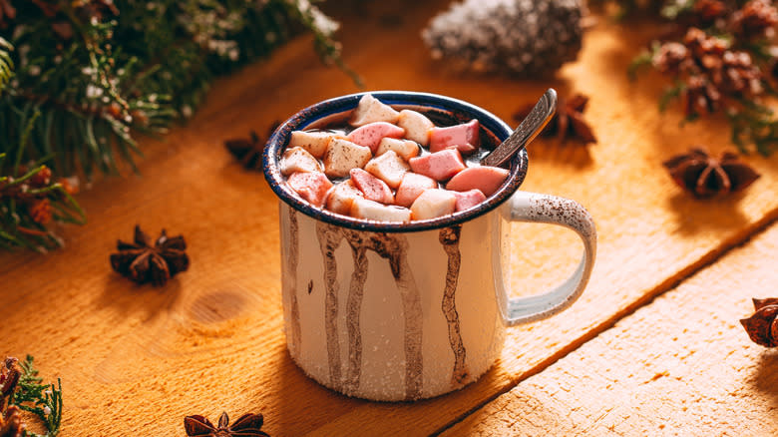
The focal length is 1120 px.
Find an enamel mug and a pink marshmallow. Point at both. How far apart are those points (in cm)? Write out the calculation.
Enamel mug: at (410, 273), depth: about 34.5 cm
Pink marshmallow: at (479, 180), depth: about 35.7 cm
Gap across the image: about 3.7 cm
Depth gap = 35.7 - 34.5 = 1.2 cm
Distance = sqrt(gap across the image^2 + depth gap^2) = sqrt(3.7^2 + 1.2^2) = 3.9 cm
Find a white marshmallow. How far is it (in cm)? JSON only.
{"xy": [433, 204], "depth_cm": 34.5}
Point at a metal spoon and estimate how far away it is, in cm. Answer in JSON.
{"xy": [525, 130], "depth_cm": 35.9}
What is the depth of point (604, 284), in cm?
42.5
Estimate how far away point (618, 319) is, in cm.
41.1
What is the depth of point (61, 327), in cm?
40.8
